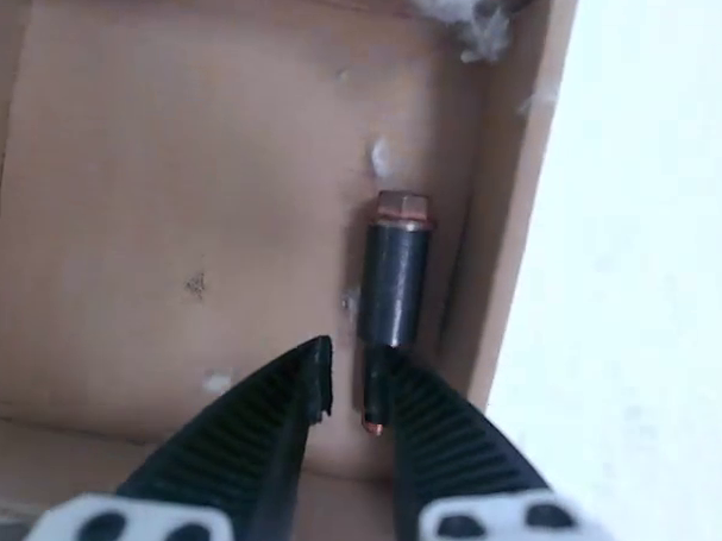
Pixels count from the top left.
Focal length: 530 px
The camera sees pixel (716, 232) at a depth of 0.17 m.
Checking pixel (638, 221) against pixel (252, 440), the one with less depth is pixel (252, 440).
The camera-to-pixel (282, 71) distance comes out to 0.16 m.
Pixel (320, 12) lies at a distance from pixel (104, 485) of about 0.15 m.
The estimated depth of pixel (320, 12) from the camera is 0.16 m.
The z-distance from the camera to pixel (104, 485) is 0.16 m.
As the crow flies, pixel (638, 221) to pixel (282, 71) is 0.12 m.
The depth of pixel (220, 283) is 0.17 m.
